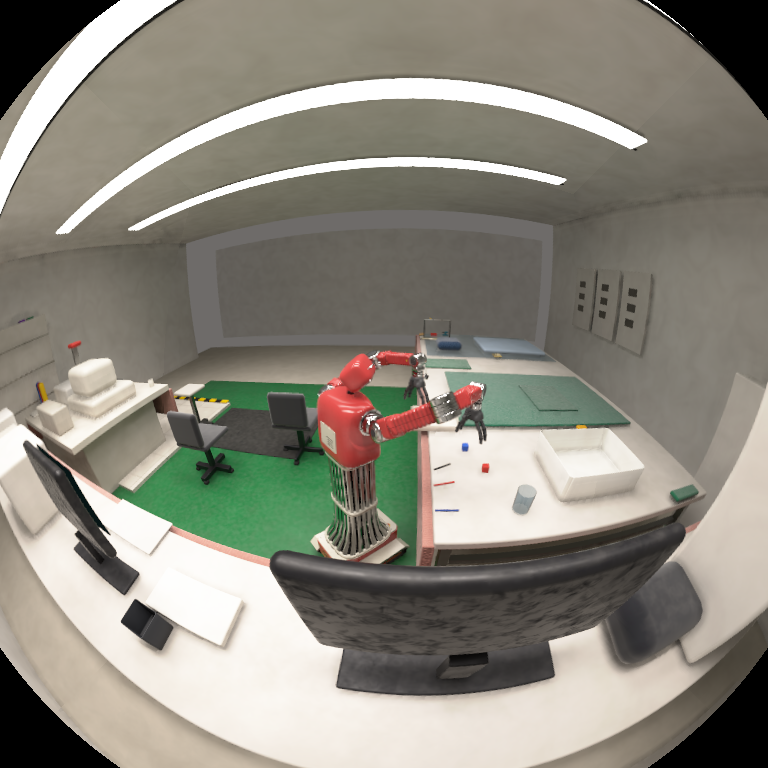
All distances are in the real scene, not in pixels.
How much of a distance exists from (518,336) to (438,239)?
3932mm

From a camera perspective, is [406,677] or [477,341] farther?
[477,341]

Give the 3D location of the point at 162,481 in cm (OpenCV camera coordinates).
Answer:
(-245.1, 107.9, 229.8)

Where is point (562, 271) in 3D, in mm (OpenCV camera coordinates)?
(3726, -2348, 4715)

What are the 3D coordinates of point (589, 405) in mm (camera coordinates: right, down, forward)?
(1938, 203, 2153)

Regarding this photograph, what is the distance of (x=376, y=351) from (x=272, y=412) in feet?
4.766

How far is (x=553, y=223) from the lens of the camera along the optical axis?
458.6 cm

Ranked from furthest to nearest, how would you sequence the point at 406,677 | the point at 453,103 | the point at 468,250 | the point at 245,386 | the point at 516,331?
1. the point at 516,331
2. the point at 468,250
3. the point at 245,386
4. the point at 453,103
5. the point at 406,677

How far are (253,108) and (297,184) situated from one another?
87.52 inches

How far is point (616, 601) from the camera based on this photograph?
0.323m

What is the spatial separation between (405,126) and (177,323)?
7.023 metres

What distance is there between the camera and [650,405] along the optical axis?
2449 millimetres

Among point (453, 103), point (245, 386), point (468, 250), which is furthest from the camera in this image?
point (468, 250)

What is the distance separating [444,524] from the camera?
3.848 feet

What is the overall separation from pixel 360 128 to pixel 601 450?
3.283 m

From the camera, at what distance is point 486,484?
141.0cm

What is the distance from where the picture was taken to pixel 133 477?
7.205ft

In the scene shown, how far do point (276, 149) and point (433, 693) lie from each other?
3815 millimetres

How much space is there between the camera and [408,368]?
223.56 inches

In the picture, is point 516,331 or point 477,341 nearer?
point 477,341

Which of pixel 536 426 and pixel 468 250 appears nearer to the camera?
pixel 536 426

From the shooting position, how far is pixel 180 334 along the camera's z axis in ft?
19.839

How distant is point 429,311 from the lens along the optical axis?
27.120ft
